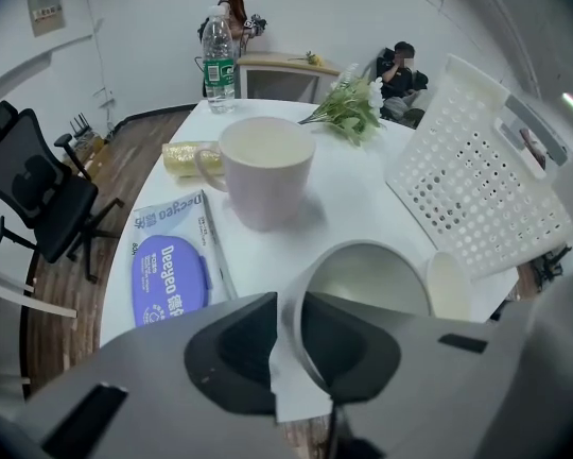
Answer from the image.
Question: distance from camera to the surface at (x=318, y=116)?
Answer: 0.28 m

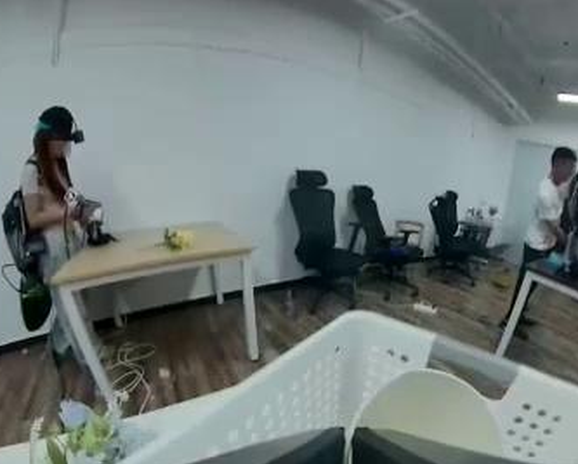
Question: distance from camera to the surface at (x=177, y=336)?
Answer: 1.85 m

